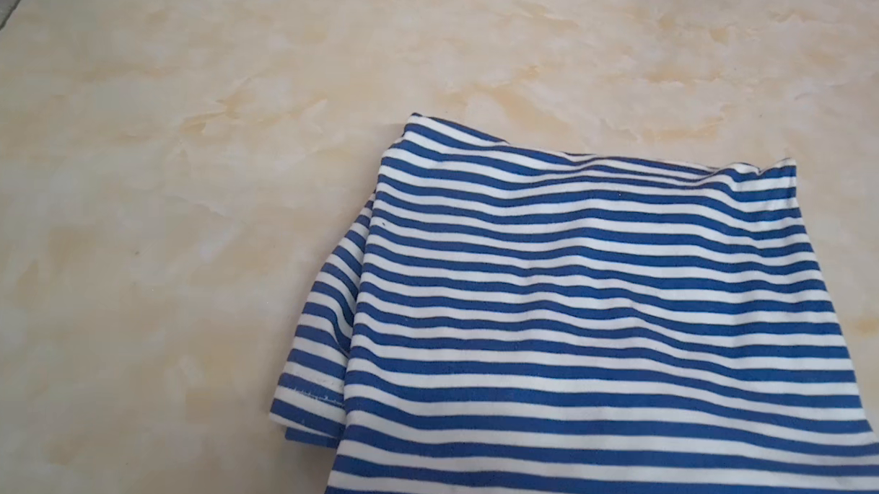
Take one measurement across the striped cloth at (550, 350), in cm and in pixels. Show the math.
Real size ≈ 22.9 cm
Edges: (299, 320), (856, 387)
Size in the image = √((856 − 299)² + (387 − 320)²) = 561 px
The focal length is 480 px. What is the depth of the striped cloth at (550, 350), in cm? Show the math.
Depth = focal length × real size / size in the image = 480 × 22.9 / 561 = 19.6 cm
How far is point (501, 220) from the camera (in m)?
0.23
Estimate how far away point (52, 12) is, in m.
0.31
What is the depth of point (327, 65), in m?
0.30
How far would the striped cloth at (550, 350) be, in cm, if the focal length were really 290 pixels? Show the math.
Depth = focal length × real size / size in the image = 290 × 22.9 / 561 = 11.8 cm
